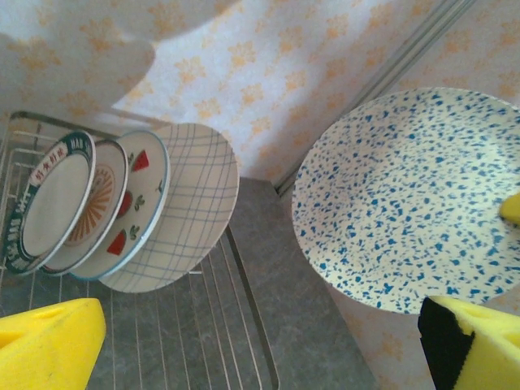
<question>How far ahead, along the approach direction, is the blue-speckled plate located at (403, 184) from the gripper fingers in millimeters? No need to be exact.</question>
<answer>approximately 243 mm</answer>
<question>so is the blue-speckled plate located at (403, 184) left of the tool tip or what
Answer yes or no.</question>
<answer>no</answer>
